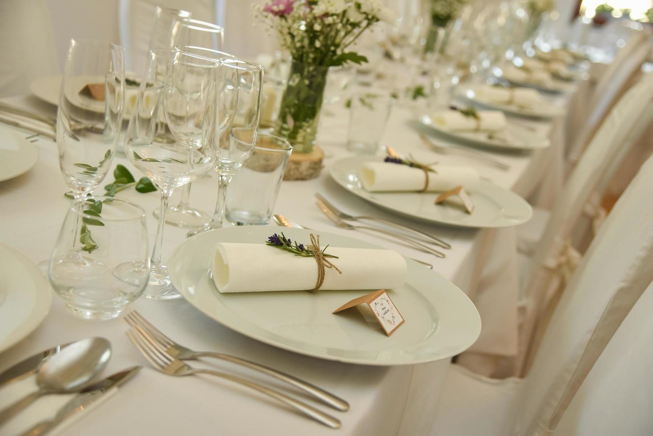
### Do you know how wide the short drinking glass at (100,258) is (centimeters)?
Approx. 9.4 cm.

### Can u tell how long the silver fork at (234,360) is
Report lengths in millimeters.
Approx. 186 mm.

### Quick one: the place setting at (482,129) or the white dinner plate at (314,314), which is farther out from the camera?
The place setting.

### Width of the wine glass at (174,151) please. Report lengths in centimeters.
Approx. 7.6 cm.

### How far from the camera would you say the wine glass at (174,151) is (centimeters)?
Approx. 80.9 cm.

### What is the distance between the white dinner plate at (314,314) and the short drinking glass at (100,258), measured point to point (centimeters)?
Approx. 19.0 cm.

